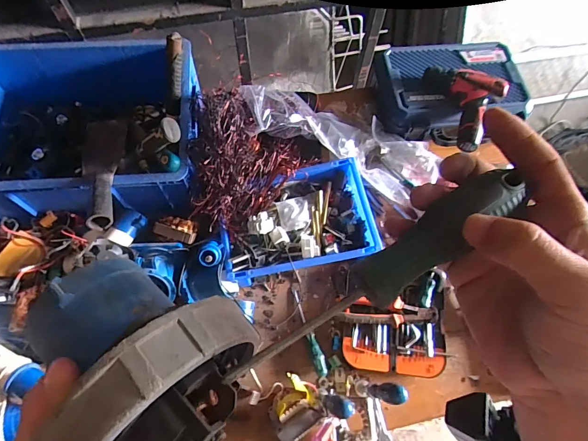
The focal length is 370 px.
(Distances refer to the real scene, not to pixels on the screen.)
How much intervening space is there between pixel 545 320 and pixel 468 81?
2.695ft

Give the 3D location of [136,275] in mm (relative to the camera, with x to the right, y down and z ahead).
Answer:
(-91, 32, 213)

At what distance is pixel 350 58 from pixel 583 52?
115.0 centimetres

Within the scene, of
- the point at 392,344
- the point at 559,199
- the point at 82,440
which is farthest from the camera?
the point at 392,344

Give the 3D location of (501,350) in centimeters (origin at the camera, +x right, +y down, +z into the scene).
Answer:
(11.1, 7.0, 19.6)

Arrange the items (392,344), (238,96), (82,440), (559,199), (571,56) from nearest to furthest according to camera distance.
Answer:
(82,440)
(559,199)
(392,344)
(238,96)
(571,56)

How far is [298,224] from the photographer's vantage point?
2.494 feet

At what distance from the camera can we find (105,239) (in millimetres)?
688

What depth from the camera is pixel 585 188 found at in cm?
167.7

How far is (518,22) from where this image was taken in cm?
156.3

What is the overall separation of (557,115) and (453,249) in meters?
2.10

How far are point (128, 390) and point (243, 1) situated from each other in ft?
2.99

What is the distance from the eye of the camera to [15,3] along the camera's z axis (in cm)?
76.7

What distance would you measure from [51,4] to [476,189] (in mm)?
920

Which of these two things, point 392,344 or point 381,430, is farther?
point 392,344

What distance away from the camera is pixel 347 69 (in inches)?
55.14

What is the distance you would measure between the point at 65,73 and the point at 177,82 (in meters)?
0.33

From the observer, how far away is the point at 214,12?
866 millimetres

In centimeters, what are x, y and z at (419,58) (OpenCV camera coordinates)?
(31.3, -40.4, 91.2)

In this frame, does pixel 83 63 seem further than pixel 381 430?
Yes

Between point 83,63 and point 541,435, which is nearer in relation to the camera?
point 541,435

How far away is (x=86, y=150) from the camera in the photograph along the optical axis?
68.3 cm

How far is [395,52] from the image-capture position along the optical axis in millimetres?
940
